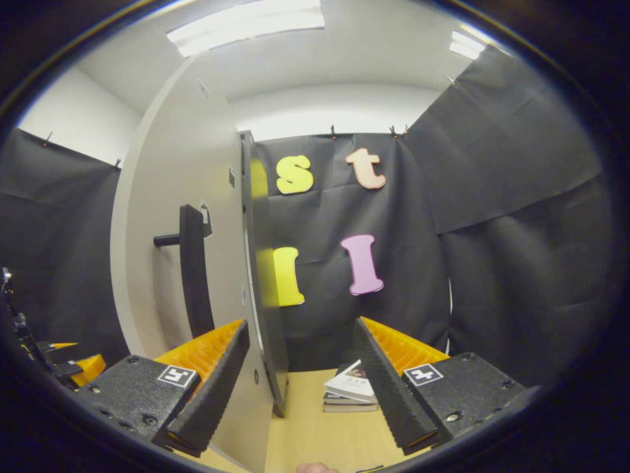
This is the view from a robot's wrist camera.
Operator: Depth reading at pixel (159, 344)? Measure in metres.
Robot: About 0.106 meters
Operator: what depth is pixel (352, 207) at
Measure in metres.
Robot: About 0.965 meters
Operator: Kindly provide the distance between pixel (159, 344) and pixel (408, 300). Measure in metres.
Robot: About 0.945 meters
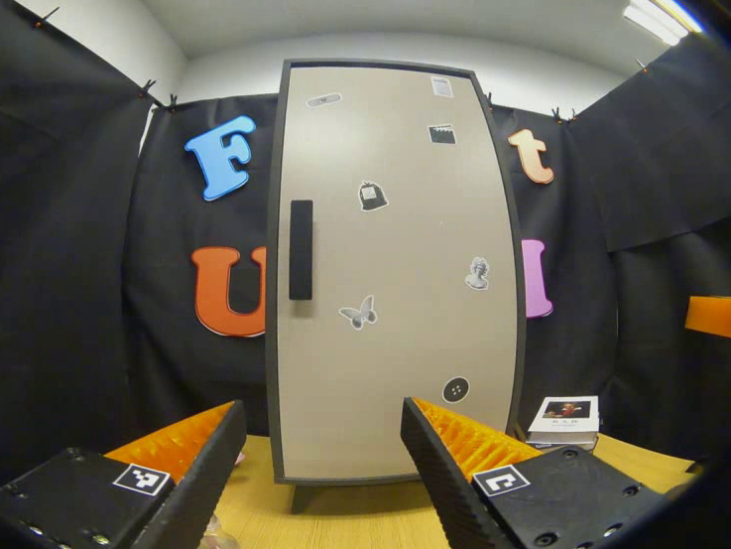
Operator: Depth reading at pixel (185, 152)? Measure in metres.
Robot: About 0.916 meters
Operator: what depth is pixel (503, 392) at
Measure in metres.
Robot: About 0.421 meters
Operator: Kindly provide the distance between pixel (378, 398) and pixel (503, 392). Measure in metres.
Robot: About 0.193 meters
